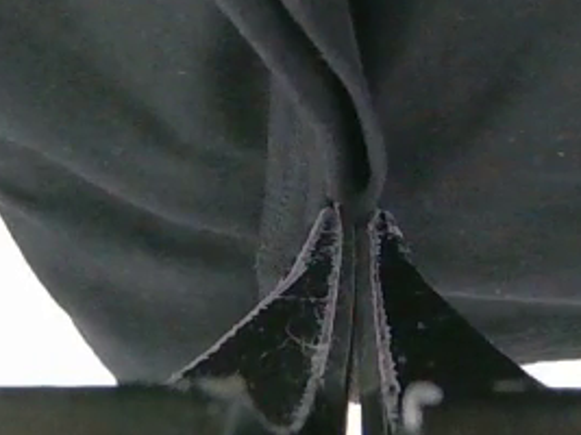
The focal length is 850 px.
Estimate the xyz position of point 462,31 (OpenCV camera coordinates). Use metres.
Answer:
(0.026, -0.028, 0.124)

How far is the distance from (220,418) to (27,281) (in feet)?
0.535

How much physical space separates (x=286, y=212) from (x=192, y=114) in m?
0.024

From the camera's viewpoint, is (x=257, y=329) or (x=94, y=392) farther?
(x=257, y=329)

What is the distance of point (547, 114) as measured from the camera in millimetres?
134

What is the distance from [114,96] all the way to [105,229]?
0.107 feet

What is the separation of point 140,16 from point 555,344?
11.9cm

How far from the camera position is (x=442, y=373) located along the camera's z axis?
8.1 cm

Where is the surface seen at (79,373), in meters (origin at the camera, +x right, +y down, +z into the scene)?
(-0.050, 0.037, 0.217)

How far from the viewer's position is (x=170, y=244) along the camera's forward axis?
164 mm

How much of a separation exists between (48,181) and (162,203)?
2.1 centimetres

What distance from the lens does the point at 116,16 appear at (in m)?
0.128

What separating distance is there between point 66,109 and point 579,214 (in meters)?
0.092

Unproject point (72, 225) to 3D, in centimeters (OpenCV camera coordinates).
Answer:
(-4.0, 0.1, 16.2)

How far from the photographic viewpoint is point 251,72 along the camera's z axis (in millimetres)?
133

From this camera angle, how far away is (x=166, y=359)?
18.5 centimetres

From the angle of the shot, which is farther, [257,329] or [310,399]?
[257,329]

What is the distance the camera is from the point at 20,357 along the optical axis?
0.699 feet

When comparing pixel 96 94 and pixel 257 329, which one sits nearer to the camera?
pixel 257 329

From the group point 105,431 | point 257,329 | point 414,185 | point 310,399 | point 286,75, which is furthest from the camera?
point 414,185

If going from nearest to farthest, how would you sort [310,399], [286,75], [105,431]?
[105,431], [310,399], [286,75]

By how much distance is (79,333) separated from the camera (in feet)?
0.612

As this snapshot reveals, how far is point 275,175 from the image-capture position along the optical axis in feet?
0.482
